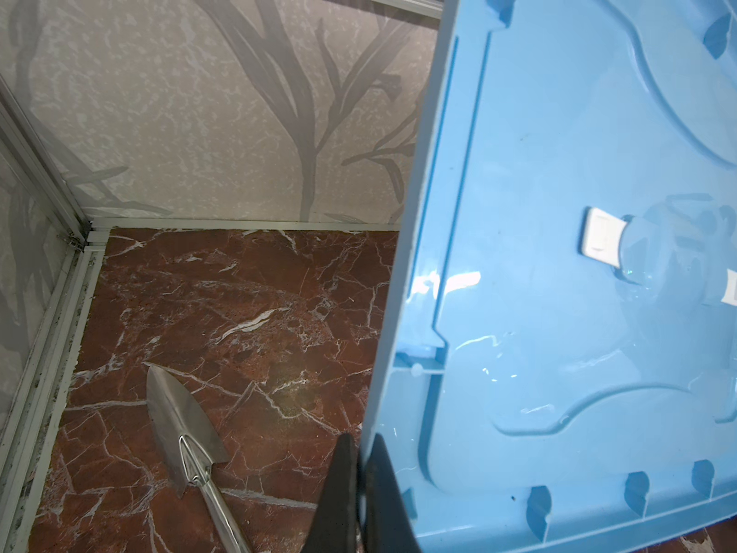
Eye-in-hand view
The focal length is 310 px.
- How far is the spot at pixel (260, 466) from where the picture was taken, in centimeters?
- 40.3 cm
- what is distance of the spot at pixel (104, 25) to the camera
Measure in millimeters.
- 350 mm
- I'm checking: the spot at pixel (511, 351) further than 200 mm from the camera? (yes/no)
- no
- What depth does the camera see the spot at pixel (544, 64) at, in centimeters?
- 11.1 cm
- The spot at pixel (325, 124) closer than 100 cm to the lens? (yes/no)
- yes
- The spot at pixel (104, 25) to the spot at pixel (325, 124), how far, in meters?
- 0.284 m
